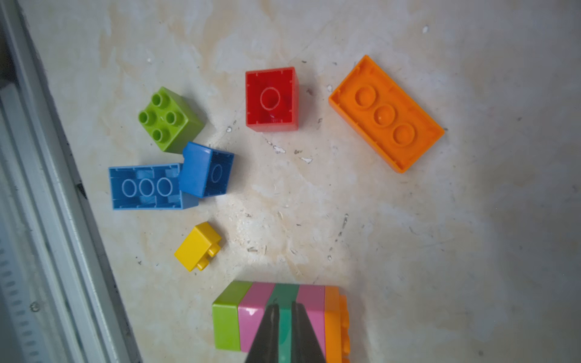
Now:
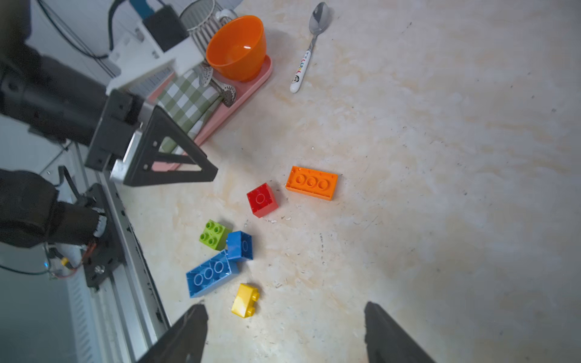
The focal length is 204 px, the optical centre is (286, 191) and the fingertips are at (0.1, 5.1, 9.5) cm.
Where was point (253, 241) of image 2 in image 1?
[235, 165]
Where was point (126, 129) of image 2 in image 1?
out of view
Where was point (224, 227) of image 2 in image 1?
[186, 117]
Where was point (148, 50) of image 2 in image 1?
out of view
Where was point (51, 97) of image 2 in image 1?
out of view
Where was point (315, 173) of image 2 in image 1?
[401, 101]
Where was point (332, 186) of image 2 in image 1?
[417, 147]
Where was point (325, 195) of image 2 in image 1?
[394, 160]
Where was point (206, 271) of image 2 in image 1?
[143, 183]
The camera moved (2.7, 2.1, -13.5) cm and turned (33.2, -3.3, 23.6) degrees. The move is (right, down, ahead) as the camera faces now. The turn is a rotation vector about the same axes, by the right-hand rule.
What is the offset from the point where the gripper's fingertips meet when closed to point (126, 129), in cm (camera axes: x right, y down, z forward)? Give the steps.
In image 1: out of view, so can't triangulate
Estimated depth: about 16.5 cm
Right of the camera: about -13.0 cm
Down from the camera: about -4.8 cm
From the fingertips = (right, down, depth) - fingertips = (-13.0, -4.8, 16.5) - (0.1, 5.1, 9.5) = (-13.1, -9.9, 7.0) cm
Between the fingers? no
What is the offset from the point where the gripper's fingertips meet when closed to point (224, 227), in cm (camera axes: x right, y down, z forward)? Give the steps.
In image 1: (186, 117)
Lens distortion: small, but non-square pixels can throw off triangulation
Estimated depth: about 27.8 cm
Right of the camera: about -8.5 cm
Down from the camera: about 4.5 cm
From the fingertips = (right, down, depth) - fingertips = (-8.5, 4.5, 27.8) - (0.1, 5.1, 9.5) = (-8.6, -0.6, 18.3) cm
Between the fingers? no
